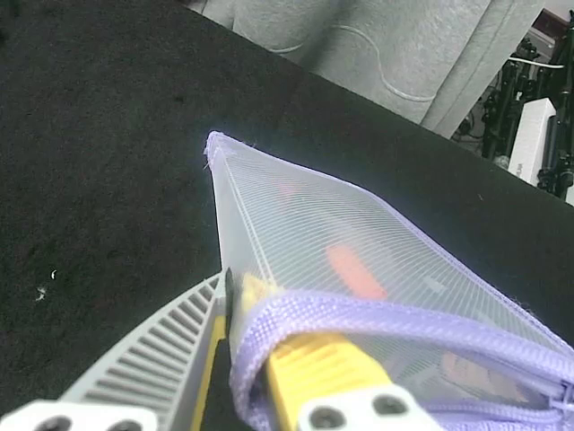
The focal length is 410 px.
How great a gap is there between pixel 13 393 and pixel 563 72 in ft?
4.81

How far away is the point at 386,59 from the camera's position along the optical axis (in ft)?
1.74

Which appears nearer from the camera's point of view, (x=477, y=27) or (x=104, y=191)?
(x=104, y=191)

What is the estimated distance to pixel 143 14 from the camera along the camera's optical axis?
355 mm

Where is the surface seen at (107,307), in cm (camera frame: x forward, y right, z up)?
(28.9, -12.0, -7.0)

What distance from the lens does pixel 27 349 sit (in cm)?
27.3

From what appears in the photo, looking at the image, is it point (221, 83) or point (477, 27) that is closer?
point (221, 83)

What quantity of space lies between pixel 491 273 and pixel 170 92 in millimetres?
316

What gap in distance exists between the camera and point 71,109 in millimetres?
320

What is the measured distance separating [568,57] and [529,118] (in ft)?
1.06

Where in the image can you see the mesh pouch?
(359, 252)

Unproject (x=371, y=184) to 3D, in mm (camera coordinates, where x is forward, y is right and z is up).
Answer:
(356, 83, 21)

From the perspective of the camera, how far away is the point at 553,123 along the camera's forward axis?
107.1cm

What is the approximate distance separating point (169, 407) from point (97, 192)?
260 millimetres

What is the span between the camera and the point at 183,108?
1.114 feet

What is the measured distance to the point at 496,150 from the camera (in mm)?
1142

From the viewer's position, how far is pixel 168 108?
1.105ft

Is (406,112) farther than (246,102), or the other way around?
(406,112)
